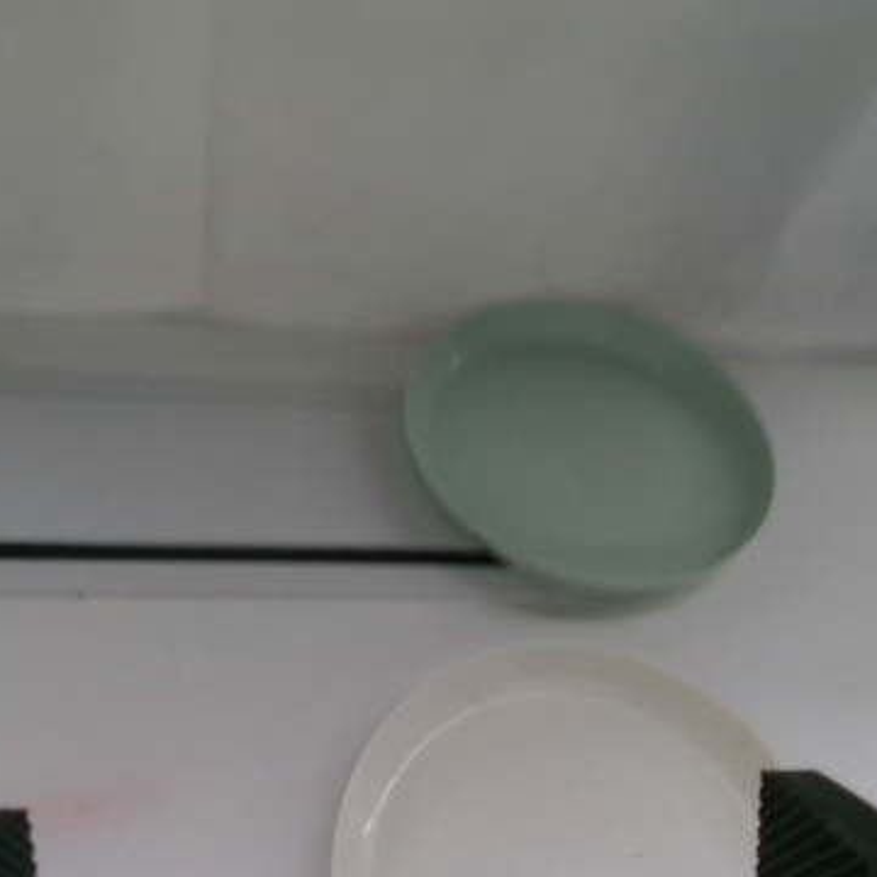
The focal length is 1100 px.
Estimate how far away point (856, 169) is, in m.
0.54
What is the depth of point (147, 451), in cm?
53.1
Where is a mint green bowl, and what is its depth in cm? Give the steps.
Location: (590, 451)
Edge pixels: (466, 321), (711, 566)
Apparent size = √((711 − 466)² + (566 − 321)²) = 346 px
Actual size ≈ 18.4 cm
Distance = focal length × actual size / apparent size = 1100 × 18.4 / 346 = 58.5 cm
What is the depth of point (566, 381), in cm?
59.5
